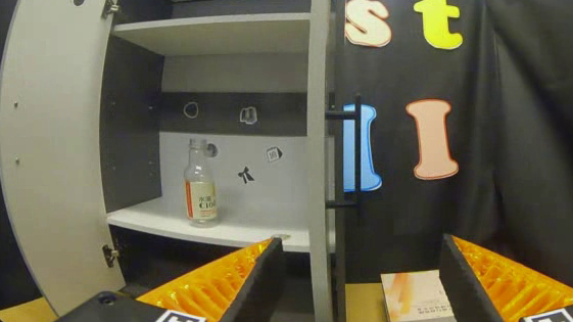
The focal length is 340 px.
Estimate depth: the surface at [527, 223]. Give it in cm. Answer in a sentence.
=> The distance between the lens and the surface at [527, 223] is 82.2 cm.
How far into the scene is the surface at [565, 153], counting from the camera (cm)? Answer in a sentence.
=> Relative to the camera, the surface at [565, 153] sits at a depth of 68.7 cm.
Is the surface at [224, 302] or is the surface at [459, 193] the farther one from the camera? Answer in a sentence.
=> Ranking the surface at [224, 302] and the surface at [459, 193] by depth, the farther comes out as the surface at [459, 193].
